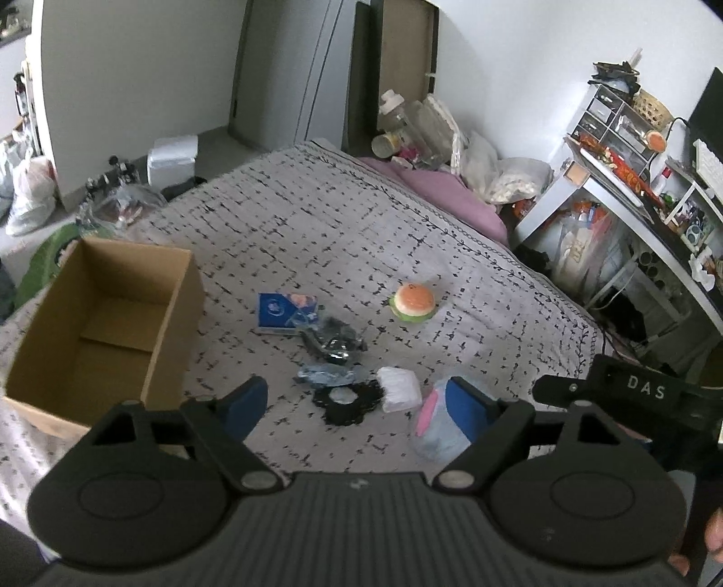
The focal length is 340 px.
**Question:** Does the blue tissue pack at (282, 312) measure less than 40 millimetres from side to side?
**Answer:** no

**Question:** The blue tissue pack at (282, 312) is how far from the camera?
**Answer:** 37.4 centimetres

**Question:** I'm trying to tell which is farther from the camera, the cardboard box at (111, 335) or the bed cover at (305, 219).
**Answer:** the bed cover

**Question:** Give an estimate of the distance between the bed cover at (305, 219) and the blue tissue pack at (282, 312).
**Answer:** 19.3 centimetres

